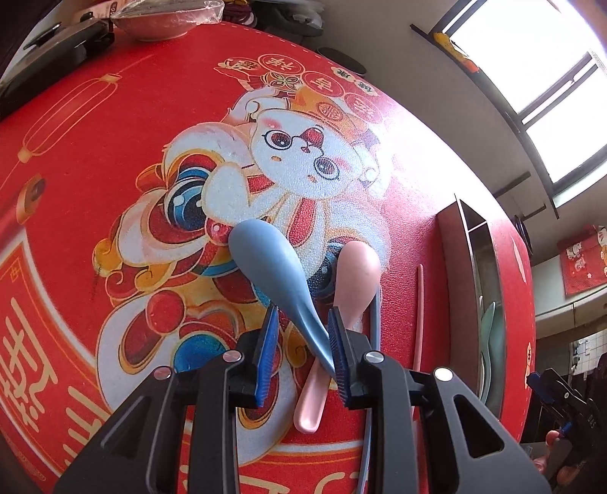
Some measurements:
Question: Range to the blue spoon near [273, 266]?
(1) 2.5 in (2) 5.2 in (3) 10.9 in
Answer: (2)

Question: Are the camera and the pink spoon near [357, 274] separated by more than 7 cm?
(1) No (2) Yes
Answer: (2)

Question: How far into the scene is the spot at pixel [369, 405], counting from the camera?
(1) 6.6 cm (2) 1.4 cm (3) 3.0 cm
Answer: (1)

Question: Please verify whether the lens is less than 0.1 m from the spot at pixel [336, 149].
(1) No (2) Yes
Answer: (1)

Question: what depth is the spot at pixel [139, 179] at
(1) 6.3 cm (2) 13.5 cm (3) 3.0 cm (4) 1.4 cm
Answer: (2)

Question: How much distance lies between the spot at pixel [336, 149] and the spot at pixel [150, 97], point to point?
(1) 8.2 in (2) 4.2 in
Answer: (1)

